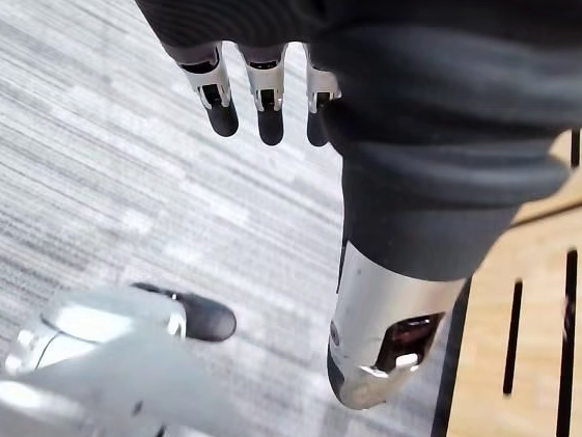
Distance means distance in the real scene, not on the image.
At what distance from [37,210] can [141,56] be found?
37.9 centimetres

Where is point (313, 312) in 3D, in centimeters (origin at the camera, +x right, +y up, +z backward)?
(4.6, -18.7, -61.7)

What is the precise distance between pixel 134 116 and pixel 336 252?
49.8 centimetres

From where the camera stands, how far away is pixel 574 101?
0.165 ft

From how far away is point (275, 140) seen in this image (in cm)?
19.2

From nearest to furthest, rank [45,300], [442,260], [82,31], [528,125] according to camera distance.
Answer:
[528,125]
[442,260]
[45,300]
[82,31]

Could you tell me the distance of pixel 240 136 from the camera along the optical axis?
693 mm

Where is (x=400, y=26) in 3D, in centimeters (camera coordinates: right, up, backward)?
(1.7, 3.0, -4.8)

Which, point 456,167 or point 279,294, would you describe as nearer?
point 456,167

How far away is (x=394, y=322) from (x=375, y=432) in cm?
63.3

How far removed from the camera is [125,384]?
195 mm

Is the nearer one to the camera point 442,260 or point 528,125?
point 528,125

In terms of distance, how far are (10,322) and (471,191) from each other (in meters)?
0.650

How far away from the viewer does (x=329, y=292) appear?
0.639 meters

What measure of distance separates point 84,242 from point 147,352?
40.2 centimetres

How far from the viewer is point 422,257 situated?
0.235 feet

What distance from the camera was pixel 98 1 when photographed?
706 mm

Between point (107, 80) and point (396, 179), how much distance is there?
0.759 m

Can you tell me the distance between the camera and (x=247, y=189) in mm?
659

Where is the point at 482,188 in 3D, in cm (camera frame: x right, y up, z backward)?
(3.7, 0.6, -5.9)

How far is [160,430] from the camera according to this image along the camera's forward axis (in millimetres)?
178

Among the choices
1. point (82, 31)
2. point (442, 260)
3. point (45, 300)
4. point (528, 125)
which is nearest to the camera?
point (528, 125)

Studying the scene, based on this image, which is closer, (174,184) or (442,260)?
(442,260)
